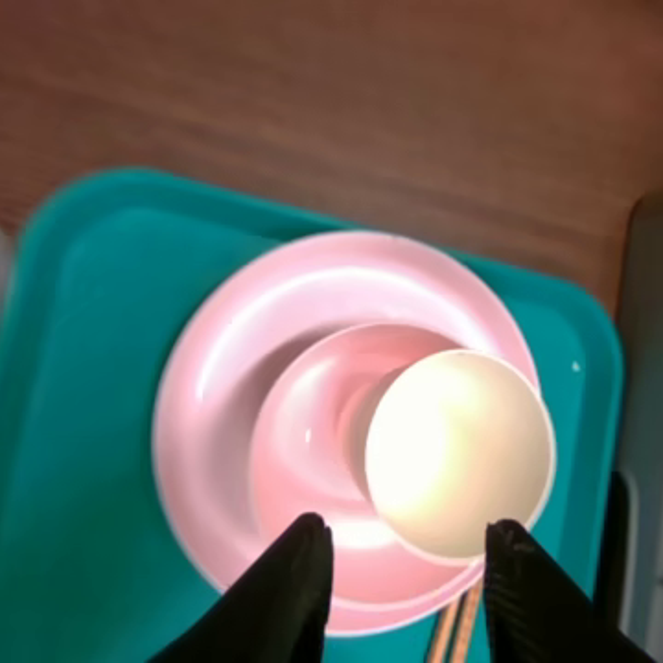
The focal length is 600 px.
How much reach is still needed along the approach axis to get level with the white cup (centimetres)? Tell me briefly. Something like 18.1 centimeters.
How far past the fingertips, in the pointing direction, is the pink bowl @ (312,422) (centimetres)? Tell me briefly. It's 16.3 centimeters.
The white cup, left of the hand or right of it? Tell me briefly. I'm going with right.
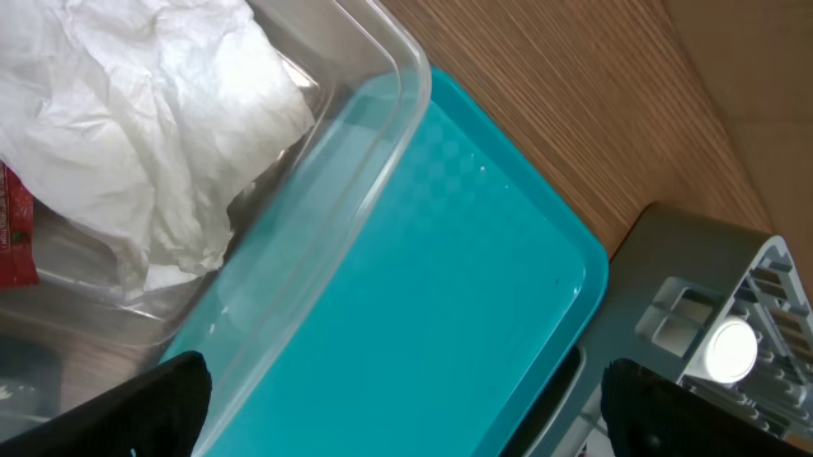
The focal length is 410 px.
How much reach is still needed along the approach axis to get level with the red wrapper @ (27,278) (centimetres)? Tell me briefly. Something like 6.3 centimeters.
The red wrapper, left of the hand or right of it? Tell me briefly. I'm going with left.
